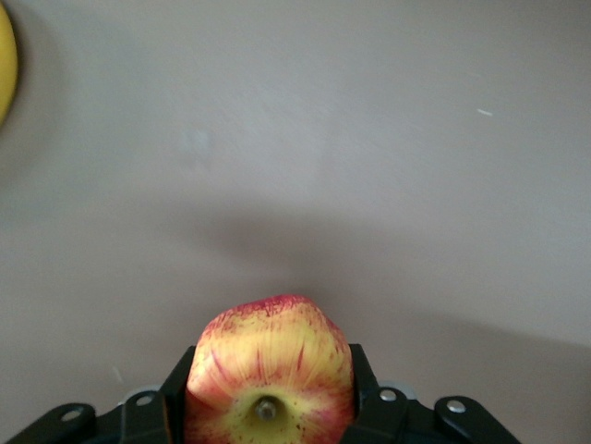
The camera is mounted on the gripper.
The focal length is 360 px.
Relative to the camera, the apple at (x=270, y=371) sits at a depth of 11.3 cm.
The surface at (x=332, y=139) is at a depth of 26.1 cm.
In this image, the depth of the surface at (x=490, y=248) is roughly 27.3 cm.
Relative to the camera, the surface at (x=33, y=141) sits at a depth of 26.1 cm.
